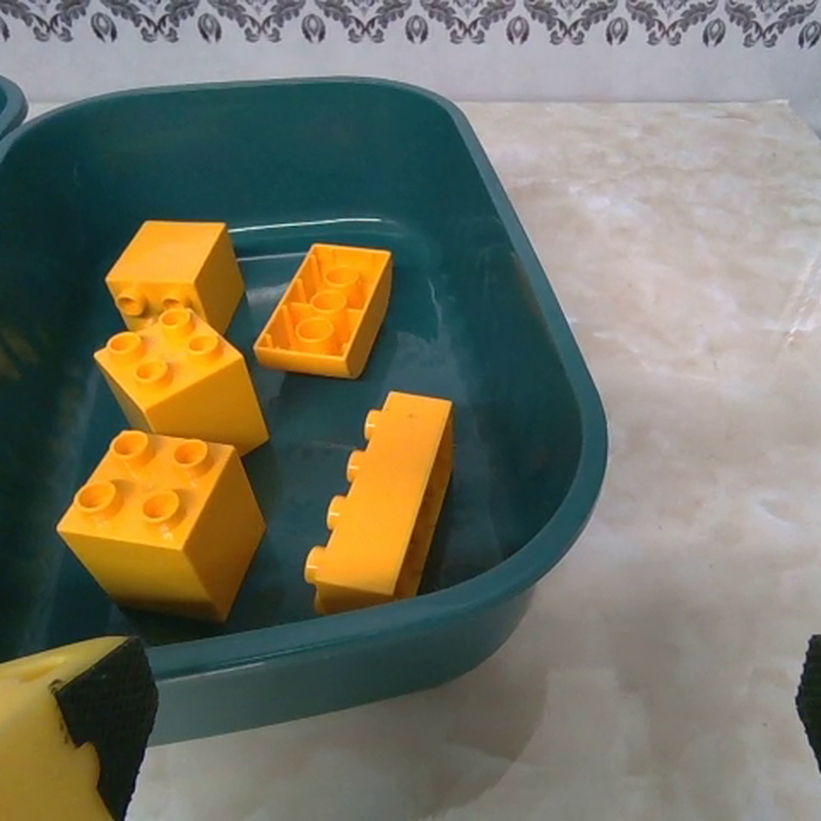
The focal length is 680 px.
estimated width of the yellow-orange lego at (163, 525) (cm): 5.1
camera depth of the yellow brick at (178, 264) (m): 0.237
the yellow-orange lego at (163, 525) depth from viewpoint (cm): 15.3
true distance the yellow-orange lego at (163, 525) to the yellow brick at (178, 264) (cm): 12.1
